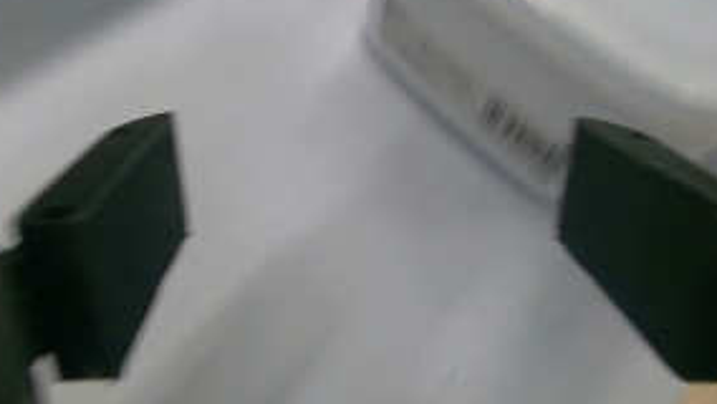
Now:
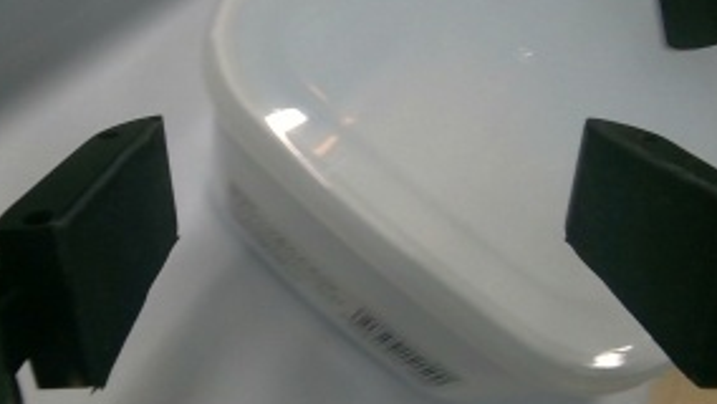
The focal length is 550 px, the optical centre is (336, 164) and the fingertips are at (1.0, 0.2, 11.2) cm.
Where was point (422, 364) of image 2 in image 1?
[544, 150]
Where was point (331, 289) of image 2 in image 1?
[467, 86]
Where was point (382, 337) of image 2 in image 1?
[508, 126]
